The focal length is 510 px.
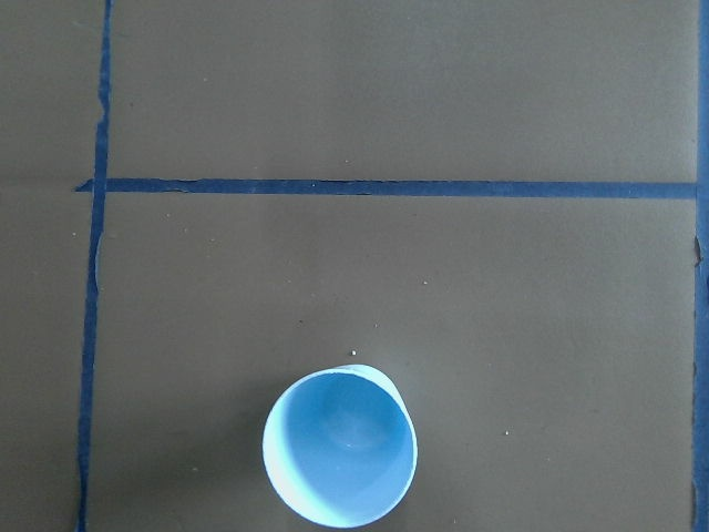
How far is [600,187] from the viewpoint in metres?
0.322

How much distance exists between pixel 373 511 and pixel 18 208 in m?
0.323

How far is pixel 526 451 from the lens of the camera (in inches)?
12.70

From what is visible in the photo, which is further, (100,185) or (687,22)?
(100,185)

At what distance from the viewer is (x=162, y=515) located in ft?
1.148

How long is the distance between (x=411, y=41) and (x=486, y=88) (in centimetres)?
5.9

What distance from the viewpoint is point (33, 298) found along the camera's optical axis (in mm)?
367

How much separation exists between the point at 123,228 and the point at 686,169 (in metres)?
0.372

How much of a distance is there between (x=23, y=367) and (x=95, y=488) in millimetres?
100

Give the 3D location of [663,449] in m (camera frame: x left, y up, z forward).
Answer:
(-0.188, -0.114, 0.313)

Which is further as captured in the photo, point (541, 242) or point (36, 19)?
point (36, 19)

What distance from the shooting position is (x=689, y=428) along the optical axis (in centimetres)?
31.1

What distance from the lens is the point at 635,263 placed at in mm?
318

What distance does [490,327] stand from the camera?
1.075 ft

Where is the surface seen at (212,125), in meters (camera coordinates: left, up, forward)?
(0.099, 0.096, 0.354)

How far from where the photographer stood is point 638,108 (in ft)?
1.052

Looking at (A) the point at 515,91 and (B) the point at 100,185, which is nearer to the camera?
(A) the point at 515,91

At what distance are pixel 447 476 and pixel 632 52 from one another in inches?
11.54

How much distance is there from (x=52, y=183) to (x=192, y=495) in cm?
24.1

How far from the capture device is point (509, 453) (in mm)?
324

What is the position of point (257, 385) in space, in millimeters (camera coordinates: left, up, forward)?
(66, -81, 345)
